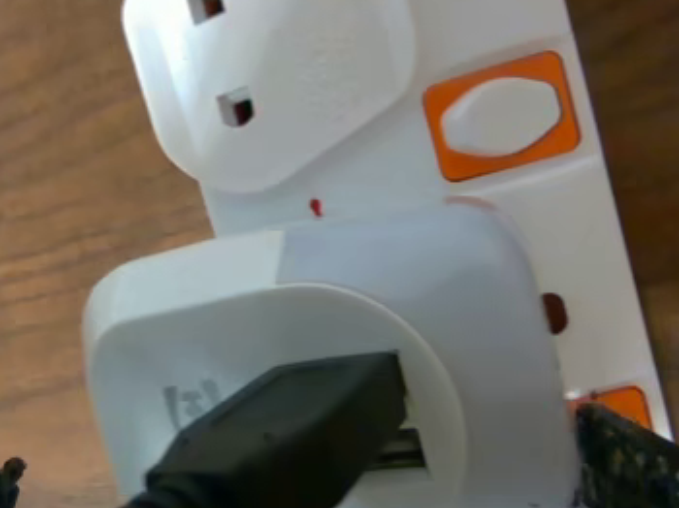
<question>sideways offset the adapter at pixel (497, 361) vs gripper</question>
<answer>Right 0.027 meters</answer>
